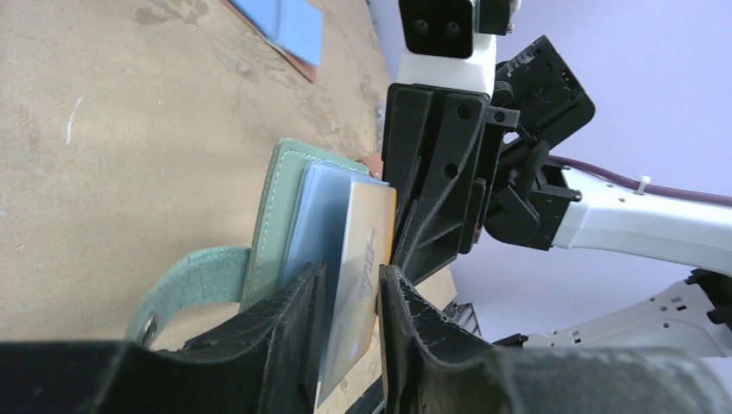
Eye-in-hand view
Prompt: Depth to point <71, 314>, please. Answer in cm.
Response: From the viewpoint of this photo, point <71, 314> is 19.3 cm away.

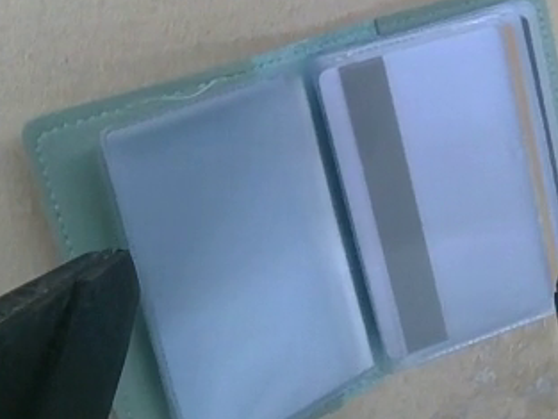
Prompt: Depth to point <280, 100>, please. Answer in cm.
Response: From the viewpoint of this photo, point <280, 100> is 20.1 cm away.

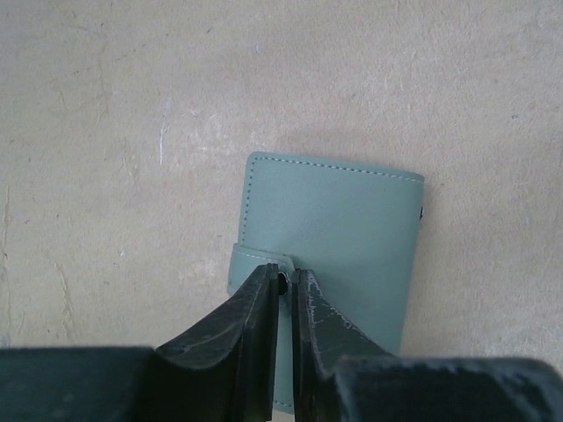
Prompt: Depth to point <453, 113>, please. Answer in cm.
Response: From the viewpoint of this photo, point <453, 113> is 16.6 cm away.

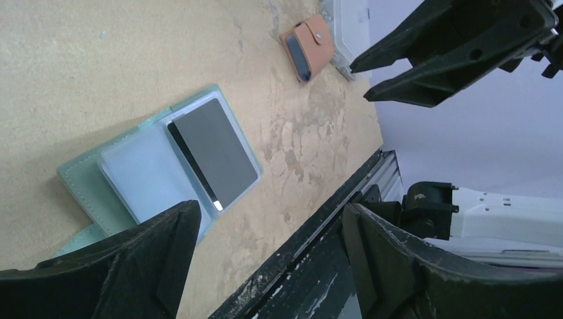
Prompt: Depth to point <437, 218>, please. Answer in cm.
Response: From the viewpoint of this photo, point <437, 218> is 42.3 cm away.

